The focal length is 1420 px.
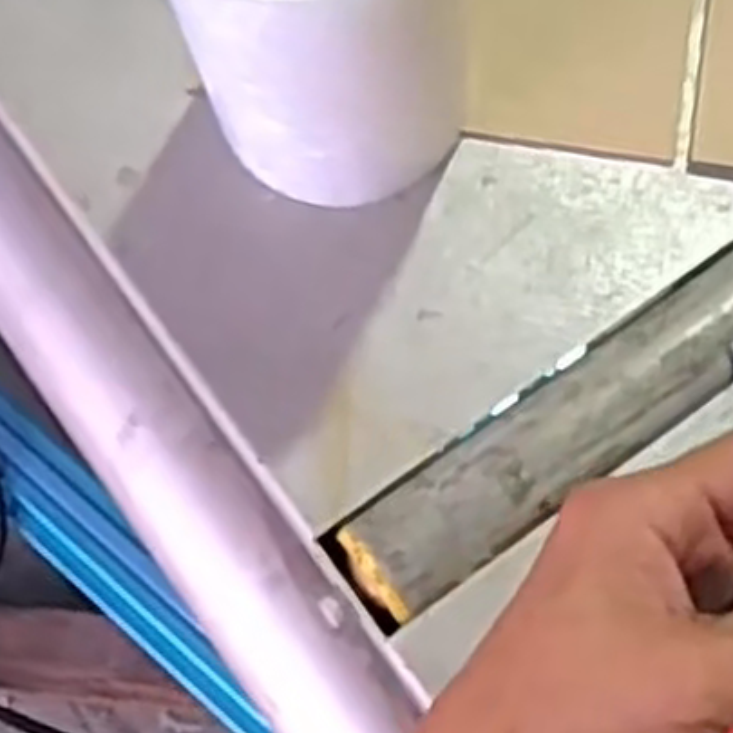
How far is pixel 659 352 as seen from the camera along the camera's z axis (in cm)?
52.8

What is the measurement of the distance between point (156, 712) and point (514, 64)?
1.014m

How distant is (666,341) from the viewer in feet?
1.738

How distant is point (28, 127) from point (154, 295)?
93 mm

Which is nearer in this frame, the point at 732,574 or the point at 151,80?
the point at 732,574

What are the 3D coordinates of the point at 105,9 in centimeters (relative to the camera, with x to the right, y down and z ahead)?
(-10.7, -14.7, 59.2)

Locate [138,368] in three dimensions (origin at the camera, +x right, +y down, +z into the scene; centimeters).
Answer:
(-9.6, 0.1, 60.7)

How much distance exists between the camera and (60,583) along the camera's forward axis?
55.69 inches

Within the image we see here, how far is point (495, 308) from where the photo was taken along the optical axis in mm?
540

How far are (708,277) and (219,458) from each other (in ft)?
0.697

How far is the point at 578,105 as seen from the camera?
0.568 metres

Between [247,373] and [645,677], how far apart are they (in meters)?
0.260

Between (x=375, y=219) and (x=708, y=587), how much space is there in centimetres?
24.2

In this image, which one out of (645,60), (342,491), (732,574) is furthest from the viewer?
(645,60)

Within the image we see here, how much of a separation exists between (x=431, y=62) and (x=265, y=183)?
0.097 meters

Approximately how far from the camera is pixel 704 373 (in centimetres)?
52.5

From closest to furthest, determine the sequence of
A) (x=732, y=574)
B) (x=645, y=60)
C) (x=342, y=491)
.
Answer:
(x=732, y=574) → (x=342, y=491) → (x=645, y=60)

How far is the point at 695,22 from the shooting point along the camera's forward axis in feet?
1.895

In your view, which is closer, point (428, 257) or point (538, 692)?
point (538, 692)

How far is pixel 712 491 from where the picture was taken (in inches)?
13.72

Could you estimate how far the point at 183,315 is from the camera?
0.551 meters

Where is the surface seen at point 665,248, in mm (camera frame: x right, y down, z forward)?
(116, -45, 545)

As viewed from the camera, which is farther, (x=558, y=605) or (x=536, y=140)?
(x=536, y=140)
